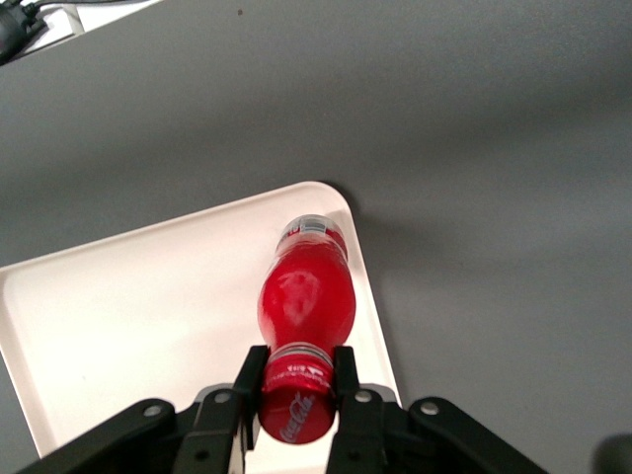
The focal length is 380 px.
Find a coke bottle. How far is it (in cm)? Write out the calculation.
Position in the image: (306, 311)
Endpoints: (261, 329), (350, 329)
Span in the image = 350 − 261 = 89 px
Real span ≈ 4.0 cm
Distance from the camera = focal length × real span / span in the image = 380 × 4.0 / 89 = 17.1 cm
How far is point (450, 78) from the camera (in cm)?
29.6
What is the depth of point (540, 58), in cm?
28.6
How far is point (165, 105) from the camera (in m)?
0.327
